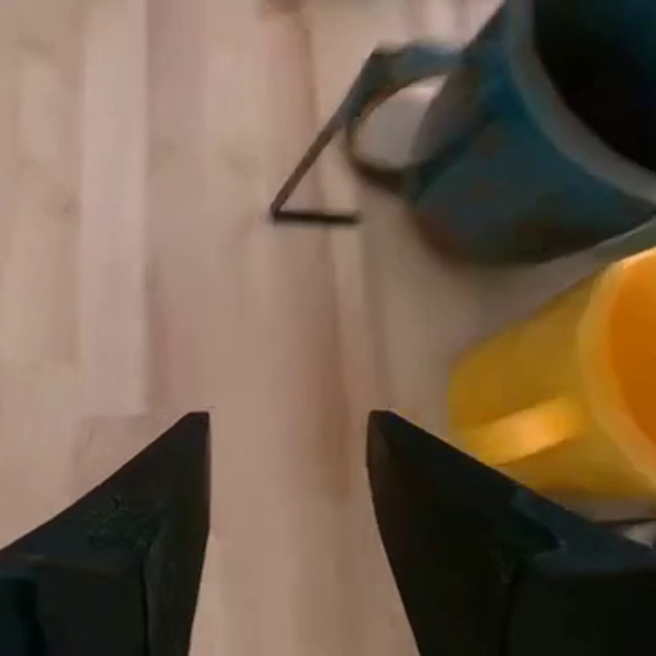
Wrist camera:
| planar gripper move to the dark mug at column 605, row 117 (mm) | right 148 / up 52 |
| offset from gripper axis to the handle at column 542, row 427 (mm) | right 86 / down 40 |
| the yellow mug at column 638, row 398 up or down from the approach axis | down |
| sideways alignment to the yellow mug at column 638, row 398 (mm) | right 156 |
